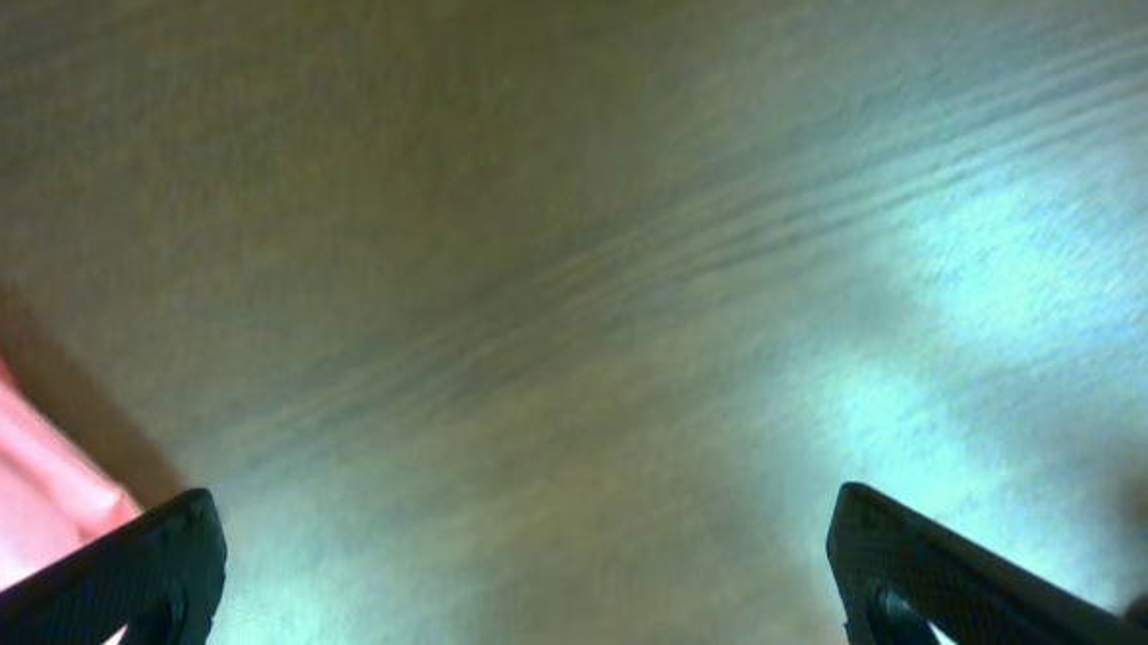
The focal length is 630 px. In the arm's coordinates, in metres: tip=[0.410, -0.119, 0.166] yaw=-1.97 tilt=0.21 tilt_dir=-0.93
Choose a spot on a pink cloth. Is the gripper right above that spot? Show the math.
Pink cloth: at (16, 501)
Spot straight below the gripper: (486, 264)
Gap right in the picture ~ -0.178 m
Gap up in the picture ~ -0.079 m
Picture right, in the arm's axes = (cos(yaw), sin(yaw)) = (cos(-1.97), sin(-1.97)) = (-0.389, -0.921)
Picture up, in the arm's axes = (-sin(yaw), cos(yaw)) = (0.921, -0.389)
Move = gap right * picture right + gap up * picture up = -0.178 * (-0.389, -0.921) + (-0.079) * (0.921, -0.389) = (-0.004, 0.195) m
Target = tip + move = (0.410, -0.119) + (-0.004, 0.195) = (0.406, 0.076) m
Length of the move = sqrt((-0.004)**2 + 0.195**2) = 0.195 m
Lined up (within 0.02 m)? 0.195 >= 0.02, so no
